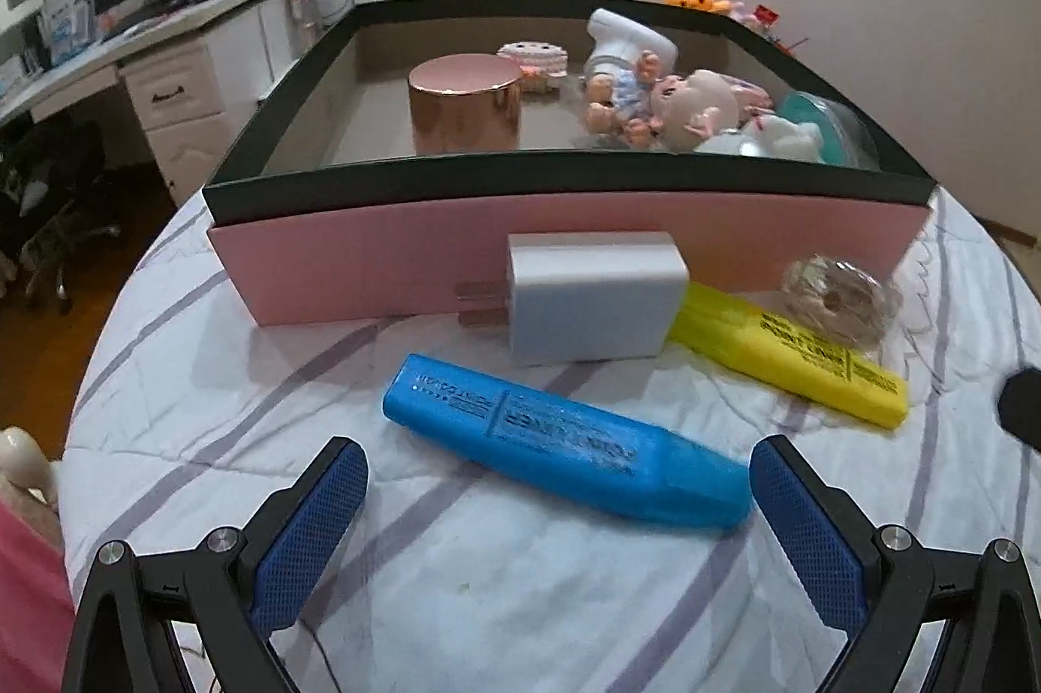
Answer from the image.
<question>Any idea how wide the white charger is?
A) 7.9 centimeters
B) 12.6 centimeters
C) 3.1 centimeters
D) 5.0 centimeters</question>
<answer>D</answer>
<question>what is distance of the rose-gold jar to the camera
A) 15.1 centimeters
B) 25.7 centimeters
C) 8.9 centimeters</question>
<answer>A</answer>
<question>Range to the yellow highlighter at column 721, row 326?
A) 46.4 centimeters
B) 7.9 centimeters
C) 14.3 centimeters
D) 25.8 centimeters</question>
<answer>C</answer>
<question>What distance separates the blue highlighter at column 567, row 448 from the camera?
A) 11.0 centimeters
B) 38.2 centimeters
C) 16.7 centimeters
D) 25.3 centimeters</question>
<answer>A</answer>
